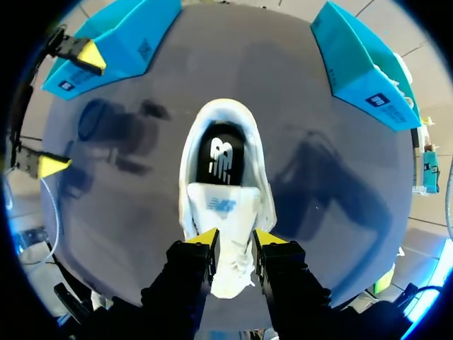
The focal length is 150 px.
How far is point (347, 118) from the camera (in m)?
0.258
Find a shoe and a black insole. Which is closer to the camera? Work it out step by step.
Shoe: pixel (225, 194), depth ≈ 13.3 cm
Black insole: pixel (221, 154), depth ≈ 18.9 cm
Comparison: 13.3 < 18.9
Closer to the camera: shoe
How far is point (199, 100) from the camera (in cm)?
22.6
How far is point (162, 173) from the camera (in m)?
0.223
